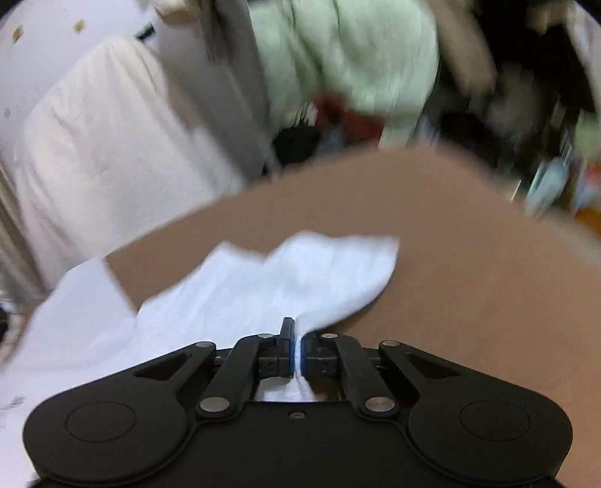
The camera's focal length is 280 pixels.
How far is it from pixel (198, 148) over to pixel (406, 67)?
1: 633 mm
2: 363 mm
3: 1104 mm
1
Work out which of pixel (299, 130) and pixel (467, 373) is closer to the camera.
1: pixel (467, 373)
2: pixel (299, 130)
1
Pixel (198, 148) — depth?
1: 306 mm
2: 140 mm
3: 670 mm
3
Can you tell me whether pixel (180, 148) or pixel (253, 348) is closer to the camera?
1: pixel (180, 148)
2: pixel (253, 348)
2
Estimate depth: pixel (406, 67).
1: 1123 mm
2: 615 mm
2
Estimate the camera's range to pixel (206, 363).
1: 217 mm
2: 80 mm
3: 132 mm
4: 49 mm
2
